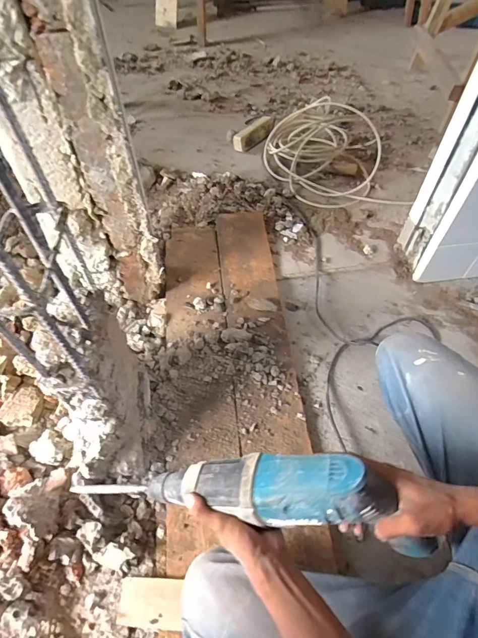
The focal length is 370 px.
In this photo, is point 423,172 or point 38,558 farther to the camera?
point 423,172

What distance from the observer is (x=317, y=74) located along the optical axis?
5.828 ft

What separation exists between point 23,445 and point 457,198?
3.548 ft

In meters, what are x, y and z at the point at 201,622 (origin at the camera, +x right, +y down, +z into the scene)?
(-0.052, 0.418, 0.516)

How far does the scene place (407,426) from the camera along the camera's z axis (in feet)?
1.916

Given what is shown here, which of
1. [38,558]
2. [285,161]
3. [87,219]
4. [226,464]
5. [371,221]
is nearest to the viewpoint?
[226,464]

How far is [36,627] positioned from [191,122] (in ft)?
5.340

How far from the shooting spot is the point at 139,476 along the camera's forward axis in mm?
736

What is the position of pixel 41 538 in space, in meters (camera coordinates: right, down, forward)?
(-0.338, 0.374, 0.640)

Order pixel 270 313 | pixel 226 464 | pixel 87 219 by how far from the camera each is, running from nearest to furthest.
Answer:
pixel 226 464
pixel 87 219
pixel 270 313

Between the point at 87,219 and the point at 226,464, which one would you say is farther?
the point at 87,219

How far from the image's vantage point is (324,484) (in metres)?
0.412

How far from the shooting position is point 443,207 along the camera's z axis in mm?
915

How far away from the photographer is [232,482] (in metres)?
0.473

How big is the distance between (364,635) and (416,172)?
53.03 inches

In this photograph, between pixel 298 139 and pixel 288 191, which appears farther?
pixel 298 139

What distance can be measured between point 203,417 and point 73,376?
35.0 cm

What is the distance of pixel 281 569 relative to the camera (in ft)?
1.454

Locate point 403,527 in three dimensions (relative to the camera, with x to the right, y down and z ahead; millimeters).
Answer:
(175, 221, 397)

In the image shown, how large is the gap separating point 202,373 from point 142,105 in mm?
1320

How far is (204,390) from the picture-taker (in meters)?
0.853

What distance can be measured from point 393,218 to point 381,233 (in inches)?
3.29

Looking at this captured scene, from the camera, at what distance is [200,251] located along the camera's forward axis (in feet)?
3.571
